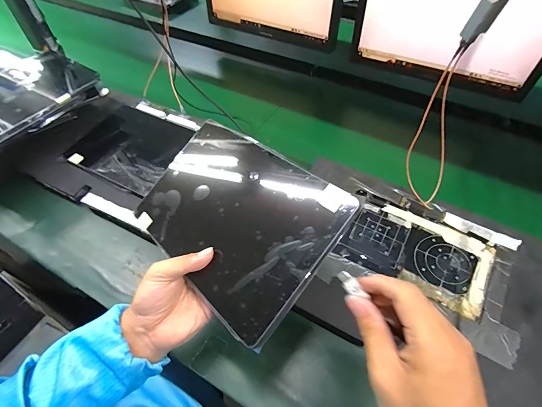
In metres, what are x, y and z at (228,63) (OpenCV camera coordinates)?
(-0.119, -0.392, 0.874)

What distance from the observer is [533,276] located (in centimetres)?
42.0

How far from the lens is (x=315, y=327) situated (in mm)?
431

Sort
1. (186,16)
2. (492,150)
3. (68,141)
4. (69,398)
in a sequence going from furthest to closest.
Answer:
(186,16)
(492,150)
(68,141)
(69,398)

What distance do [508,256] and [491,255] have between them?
23 millimetres

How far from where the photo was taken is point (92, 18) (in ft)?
3.430

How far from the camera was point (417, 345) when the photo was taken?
21.6 centimetres

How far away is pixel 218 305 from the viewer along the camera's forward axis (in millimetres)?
307

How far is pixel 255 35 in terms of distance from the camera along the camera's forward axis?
814 mm

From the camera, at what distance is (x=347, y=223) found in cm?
28.8

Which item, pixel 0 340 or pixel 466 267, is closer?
pixel 466 267

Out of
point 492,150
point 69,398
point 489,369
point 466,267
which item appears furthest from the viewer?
point 492,150

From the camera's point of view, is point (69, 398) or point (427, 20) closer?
point (69, 398)

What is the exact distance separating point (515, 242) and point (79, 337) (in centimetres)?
56.8

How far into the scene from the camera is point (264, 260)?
1.003 ft

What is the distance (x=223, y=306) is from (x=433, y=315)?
182mm

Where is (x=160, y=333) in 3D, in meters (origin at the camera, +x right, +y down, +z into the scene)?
(-0.116, 0.136, 0.326)

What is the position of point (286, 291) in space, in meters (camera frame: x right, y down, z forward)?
(0.014, 0.079, 0.284)

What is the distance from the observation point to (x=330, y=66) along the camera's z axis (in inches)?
31.02

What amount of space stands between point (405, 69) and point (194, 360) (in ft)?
2.289

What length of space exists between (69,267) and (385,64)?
0.737 metres

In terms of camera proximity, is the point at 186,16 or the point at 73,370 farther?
the point at 186,16

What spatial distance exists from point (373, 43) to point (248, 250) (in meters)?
0.592
